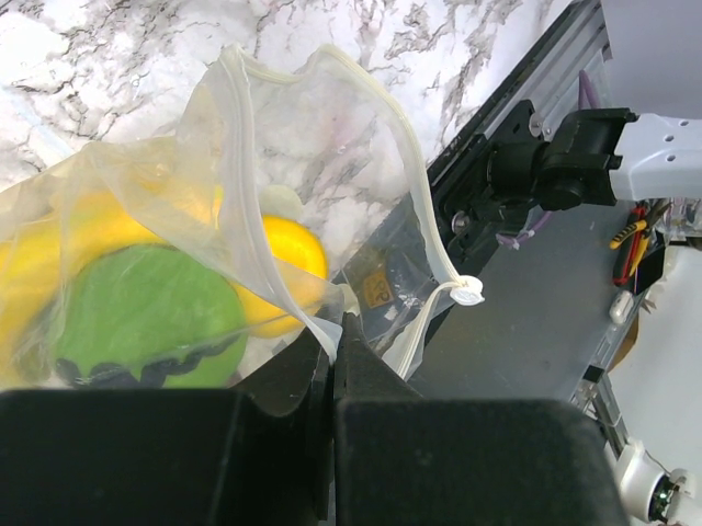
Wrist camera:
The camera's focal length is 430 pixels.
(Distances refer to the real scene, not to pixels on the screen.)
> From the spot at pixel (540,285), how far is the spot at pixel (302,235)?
475mm
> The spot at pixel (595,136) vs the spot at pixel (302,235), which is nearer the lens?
the spot at pixel (302,235)
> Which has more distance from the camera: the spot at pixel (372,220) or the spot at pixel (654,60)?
the spot at pixel (654,60)
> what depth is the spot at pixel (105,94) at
264mm
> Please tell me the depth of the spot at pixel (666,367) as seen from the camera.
2316mm
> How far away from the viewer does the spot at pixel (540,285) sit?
619mm
